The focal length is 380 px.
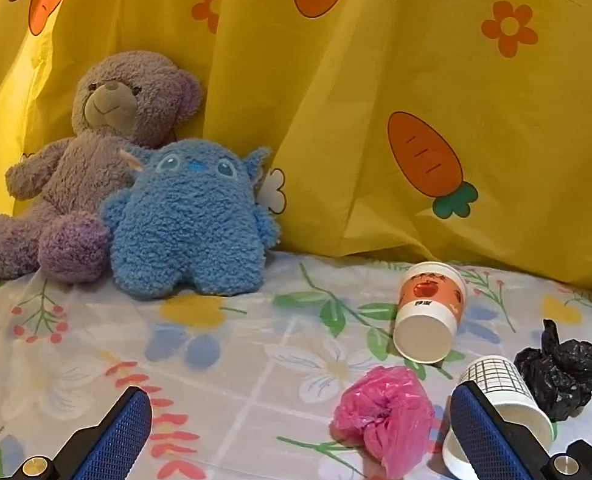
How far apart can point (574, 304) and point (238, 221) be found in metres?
0.447

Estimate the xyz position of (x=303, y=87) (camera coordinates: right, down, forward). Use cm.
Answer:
(0.9, -19.3, 44.1)

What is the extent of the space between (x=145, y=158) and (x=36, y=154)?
0.213m

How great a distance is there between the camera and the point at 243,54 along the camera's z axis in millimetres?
424

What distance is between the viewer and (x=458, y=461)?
0.190 meters

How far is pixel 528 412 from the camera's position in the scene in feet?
0.535

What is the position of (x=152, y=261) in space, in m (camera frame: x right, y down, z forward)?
(-0.142, 0.019, 0.348)

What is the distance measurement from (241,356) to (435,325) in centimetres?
16.3

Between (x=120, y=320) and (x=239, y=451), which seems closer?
(x=239, y=451)

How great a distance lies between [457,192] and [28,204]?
24.18 inches

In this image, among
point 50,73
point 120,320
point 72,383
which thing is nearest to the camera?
point 72,383

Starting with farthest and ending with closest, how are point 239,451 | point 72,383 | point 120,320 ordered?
point 120,320 → point 72,383 → point 239,451

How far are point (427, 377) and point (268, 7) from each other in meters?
0.445

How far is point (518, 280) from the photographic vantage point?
0.441 meters

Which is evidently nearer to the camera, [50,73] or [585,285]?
[585,285]

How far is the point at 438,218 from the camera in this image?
0.496m

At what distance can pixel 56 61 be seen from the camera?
457mm

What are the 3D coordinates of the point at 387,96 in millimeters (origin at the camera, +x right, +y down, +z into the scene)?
(112, -183, 432)

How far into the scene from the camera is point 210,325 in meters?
0.326

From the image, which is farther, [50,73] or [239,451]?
[50,73]

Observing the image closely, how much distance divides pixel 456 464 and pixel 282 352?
168mm

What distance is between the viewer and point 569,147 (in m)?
0.357

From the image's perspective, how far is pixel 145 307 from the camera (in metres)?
0.338
